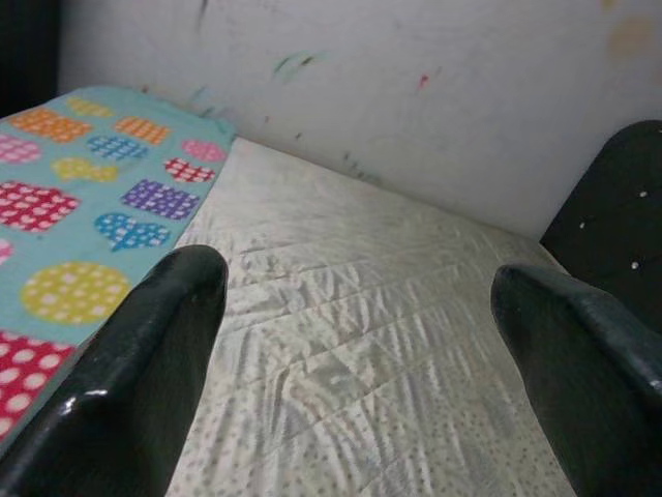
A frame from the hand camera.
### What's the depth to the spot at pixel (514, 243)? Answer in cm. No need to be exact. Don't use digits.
One hundred forty-eight centimetres.

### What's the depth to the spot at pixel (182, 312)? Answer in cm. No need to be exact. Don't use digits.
Seven centimetres.

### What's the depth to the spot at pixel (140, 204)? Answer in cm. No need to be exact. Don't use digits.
Eighty-two centimetres.

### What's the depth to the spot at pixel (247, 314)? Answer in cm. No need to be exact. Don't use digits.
Sixty-seven centimetres.

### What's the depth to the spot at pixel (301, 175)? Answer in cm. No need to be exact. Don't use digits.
One hundred twenty-eight centimetres.

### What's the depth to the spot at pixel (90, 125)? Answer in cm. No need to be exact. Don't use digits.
One hundred one centimetres.

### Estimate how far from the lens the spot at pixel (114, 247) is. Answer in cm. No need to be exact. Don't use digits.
Sixty-nine centimetres.

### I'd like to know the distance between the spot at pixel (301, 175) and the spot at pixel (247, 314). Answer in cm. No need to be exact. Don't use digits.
Sixty-nine centimetres.

